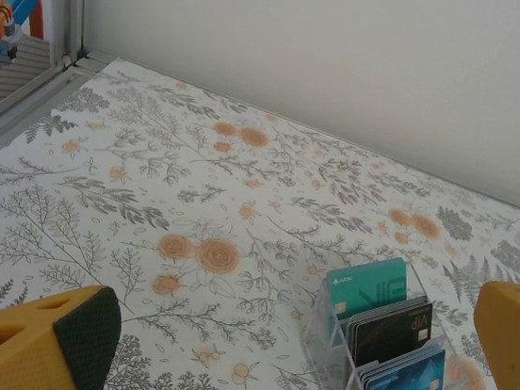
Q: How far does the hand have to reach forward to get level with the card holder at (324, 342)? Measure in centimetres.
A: Something like 13.3 cm.
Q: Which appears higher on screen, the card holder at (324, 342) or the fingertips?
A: The fingertips are higher in the image.
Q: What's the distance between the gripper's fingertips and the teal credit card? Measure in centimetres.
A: About 24.0 cm from the teal credit card.
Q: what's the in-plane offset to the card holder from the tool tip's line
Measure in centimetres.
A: Correction is 2.5 cm to the right and 17.9 cm down.
